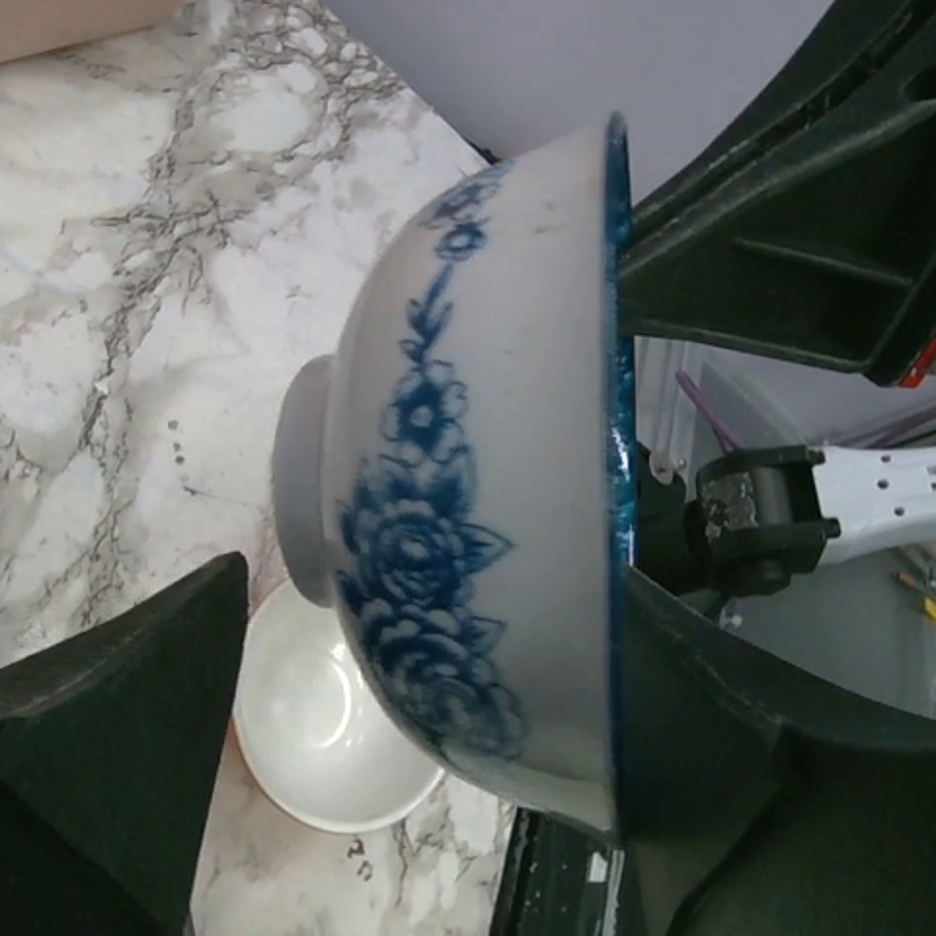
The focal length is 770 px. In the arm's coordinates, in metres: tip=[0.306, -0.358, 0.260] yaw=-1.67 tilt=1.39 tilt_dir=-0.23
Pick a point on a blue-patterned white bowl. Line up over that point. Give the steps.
Blue-patterned white bowl: at (453, 453)
Spot straight below the gripper: (100, 733)
Gap right in the image ~ -0.021 m (measured in the arm's xy plane; from this camera angle, the point appears right of the landing spot)
Gap up in the image ~ 0.002 m
Image right, in the arm's axes = (cos(yaw), sin(yaw)) = (cos(-1.67), sin(-1.67)) = (-0.099, -0.995)
Image up, in the arm's axes = (-sin(yaw), cos(yaw)) = (0.995, -0.099)
Move = gap right * image right + gap up * image up = -0.021 * (-0.099, -0.995) + 0.002 * (0.995, -0.099) = (0.004, 0.021) m
Goal = tip + move = (0.306, -0.358) + (0.004, 0.021) = (0.310, -0.337) m
Distance to move = sqrt(0.004**2 + 0.021**2) = 0.021 m
Lined up already (within 0.02 m)? 0.021 >= 0.02, so no
